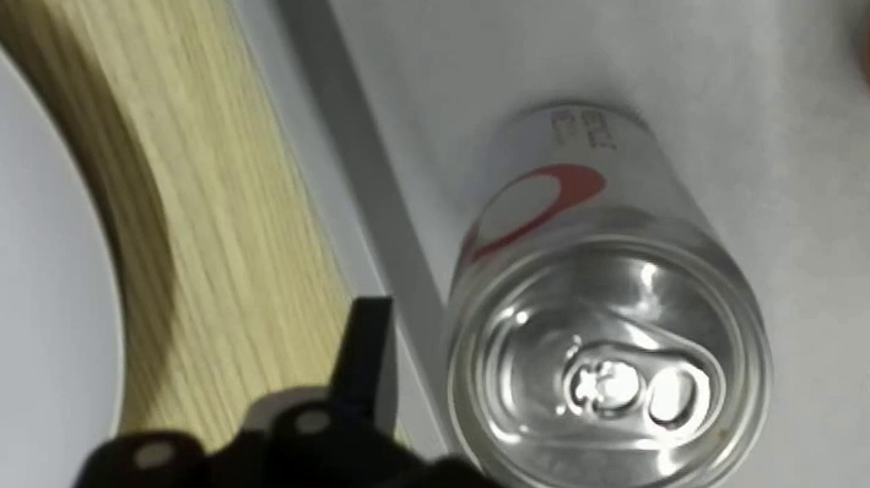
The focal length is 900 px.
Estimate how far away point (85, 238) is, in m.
0.250
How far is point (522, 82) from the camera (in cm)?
23.9
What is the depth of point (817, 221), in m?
0.248
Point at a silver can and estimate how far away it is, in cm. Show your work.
Position in the image: (610, 357)
Edges: (449, 309), (758, 309)
Size in pixels = 758 - 449 = 309 px
Real size: about 5.1 cm
Depth = focal length * real size / size in pixels = 900 * 5.1 / 309 = 14.9 cm
